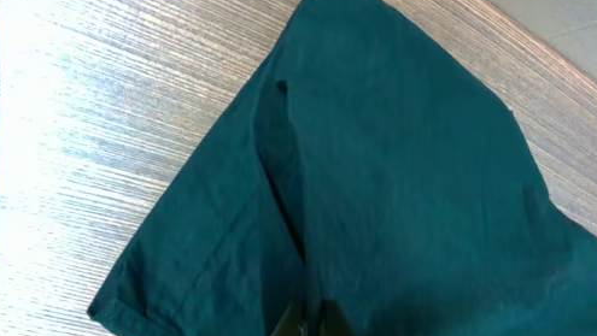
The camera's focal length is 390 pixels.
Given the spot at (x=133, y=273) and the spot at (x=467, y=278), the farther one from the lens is the spot at (x=467, y=278).
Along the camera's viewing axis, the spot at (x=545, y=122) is 36.1 cm out.
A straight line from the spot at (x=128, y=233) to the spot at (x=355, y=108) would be 16.5 cm long.
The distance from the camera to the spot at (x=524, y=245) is 31.4 cm.
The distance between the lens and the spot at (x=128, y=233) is 23.2 cm.
